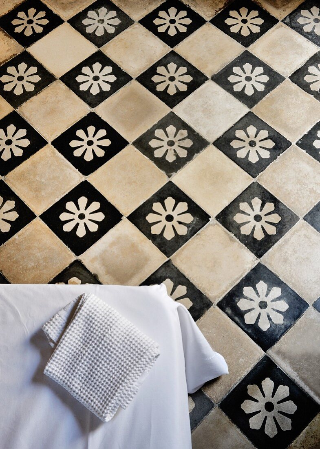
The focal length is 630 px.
Operator: How wide is the square tile near column 262, row 306, so I know how far to open the claw? Reply in plain English.
Robot: The square tile near column 262, row 306 is roughly 0.2 m across.
Operator: Determine the physical width of the stained tile near column 81, row 218. Reply in plain English.
Robot: The real width of the stained tile near column 81, row 218 is roughly 0.2 m.
Operator: From this photo, how wide is the folded towel near column 98, row 355? Reply in plain English.
Robot: The folded towel near column 98, row 355 has a width of 0.2 m.
Operator: which is deeper the cream tile near column 229, row 349 or the folded towel near column 98, row 355
Reply in plain English.
Robot: Measured from the camera, the farther of the cream tile near column 229, row 349 and the folded towel near column 98, row 355 is the cream tile.
